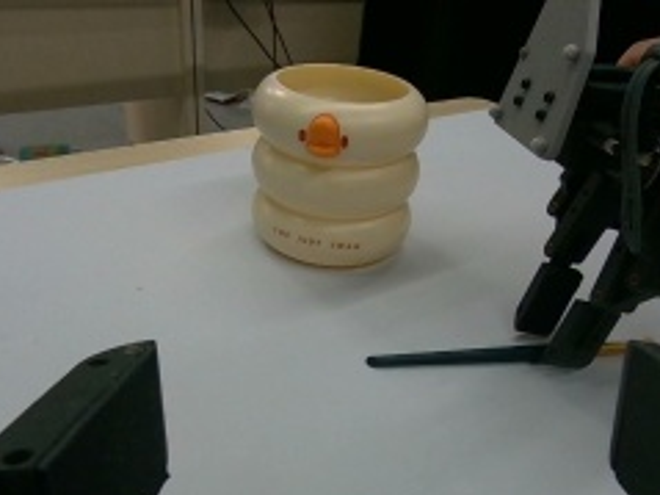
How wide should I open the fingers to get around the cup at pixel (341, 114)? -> The cup at pixel (341, 114) measures 0.10 metres across.
